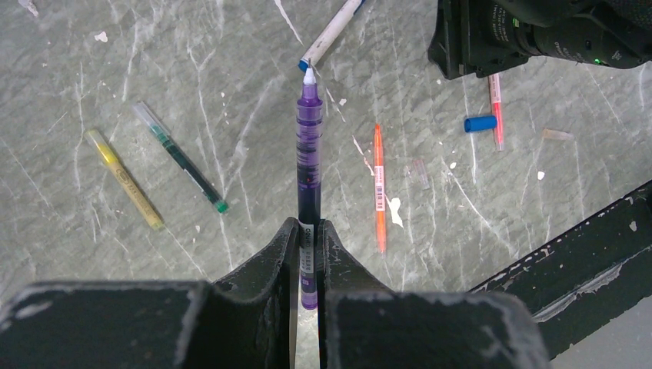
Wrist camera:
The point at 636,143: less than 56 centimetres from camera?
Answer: yes
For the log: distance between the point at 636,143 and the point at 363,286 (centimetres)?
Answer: 48.3 centimetres
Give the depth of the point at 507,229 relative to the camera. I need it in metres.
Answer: 0.377 metres
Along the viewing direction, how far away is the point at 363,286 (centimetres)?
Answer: 7.7 centimetres
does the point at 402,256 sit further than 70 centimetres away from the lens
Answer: no
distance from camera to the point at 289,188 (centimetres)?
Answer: 35.7 centimetres
